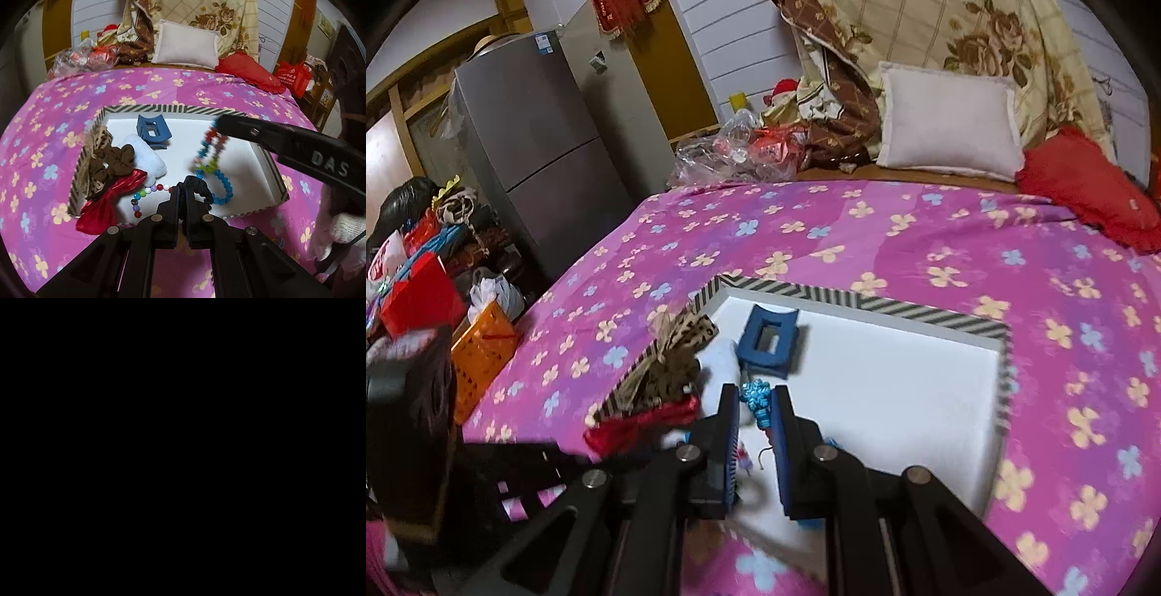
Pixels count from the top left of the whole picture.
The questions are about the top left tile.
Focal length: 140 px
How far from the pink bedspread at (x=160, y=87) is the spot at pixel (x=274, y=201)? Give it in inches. Around 16.7 inches, point to point.
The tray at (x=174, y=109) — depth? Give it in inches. It's 11.3 inches away.
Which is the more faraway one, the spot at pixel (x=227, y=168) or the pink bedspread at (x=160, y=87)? The more distant is the pink bedspread at (x=160, y=87).
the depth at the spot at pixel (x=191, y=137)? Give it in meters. 0.276 meters from the camera.
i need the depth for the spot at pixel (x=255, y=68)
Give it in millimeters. Around 603 millimeters.
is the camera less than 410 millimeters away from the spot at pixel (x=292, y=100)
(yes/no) no
